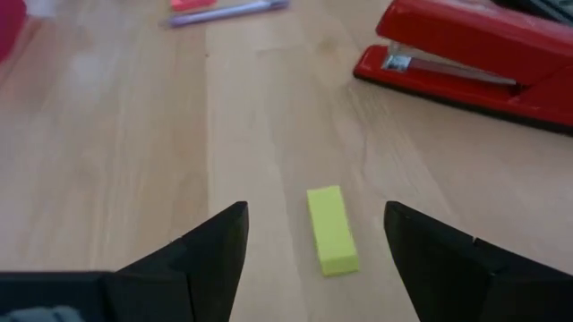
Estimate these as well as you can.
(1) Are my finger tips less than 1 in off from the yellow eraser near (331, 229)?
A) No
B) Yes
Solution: A
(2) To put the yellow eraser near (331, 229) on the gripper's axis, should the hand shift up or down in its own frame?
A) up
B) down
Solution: B
